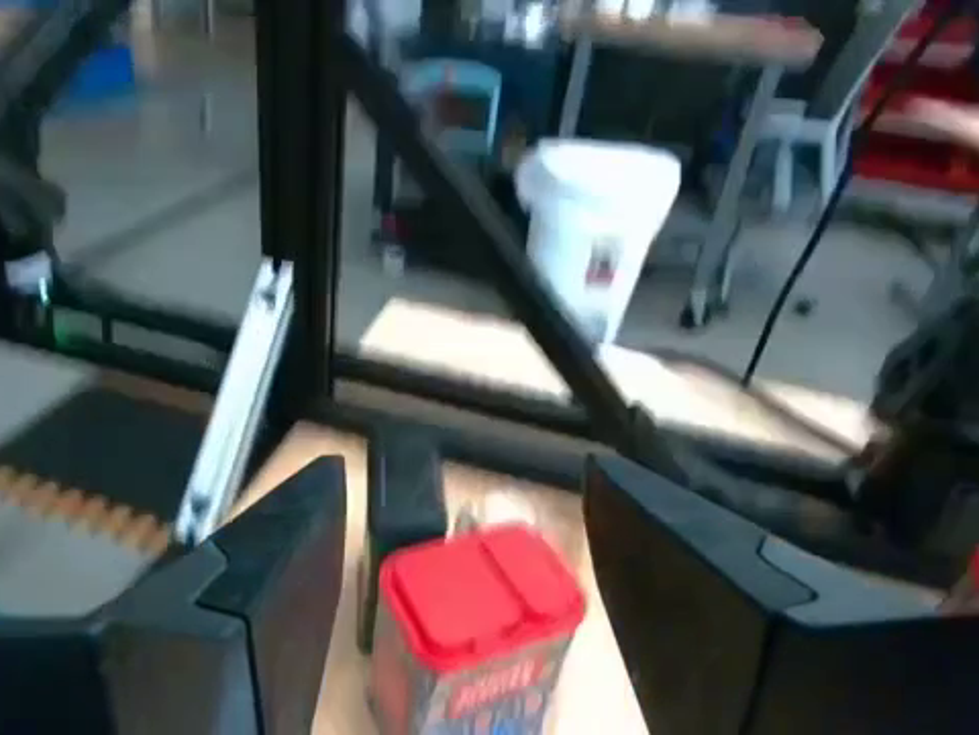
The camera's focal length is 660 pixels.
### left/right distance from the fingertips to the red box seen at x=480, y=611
16 mm right.

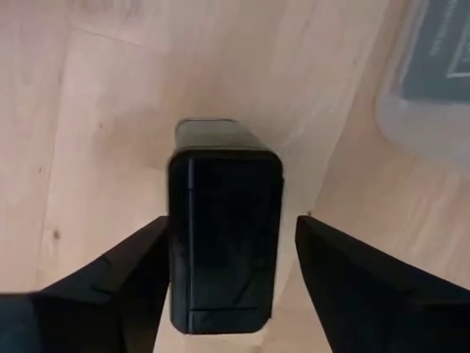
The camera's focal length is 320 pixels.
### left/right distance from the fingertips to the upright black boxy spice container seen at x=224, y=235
4 mm left.

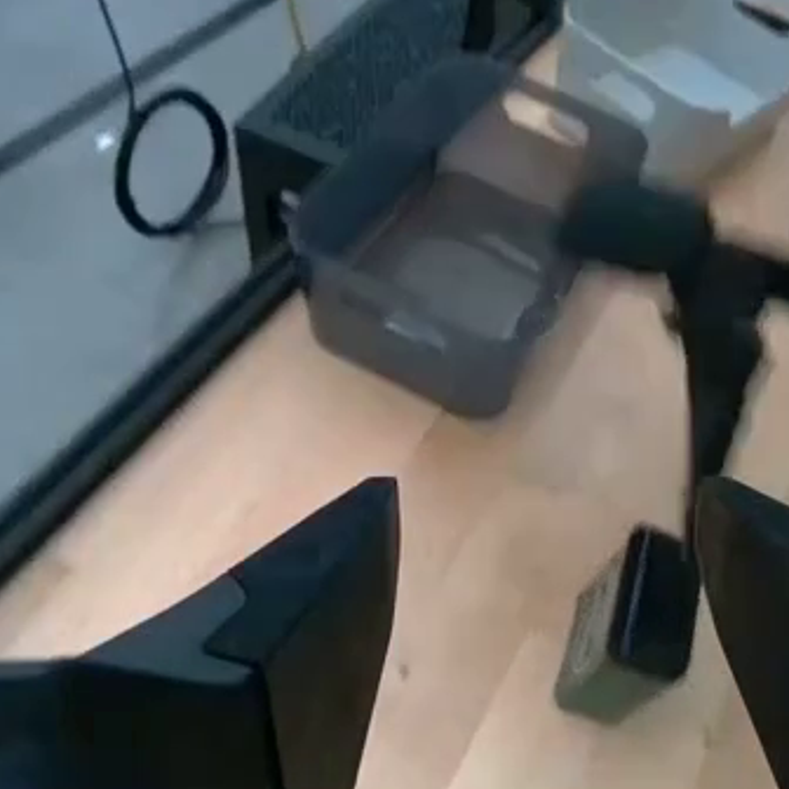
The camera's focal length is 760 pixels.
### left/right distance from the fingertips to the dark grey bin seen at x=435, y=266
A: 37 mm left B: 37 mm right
A

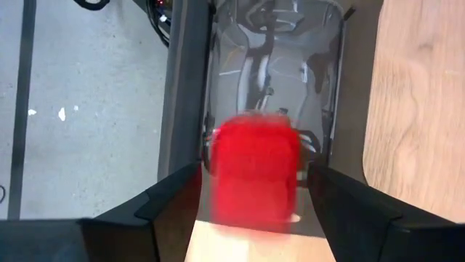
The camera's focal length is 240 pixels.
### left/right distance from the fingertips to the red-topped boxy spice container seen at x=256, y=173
3 mm right.

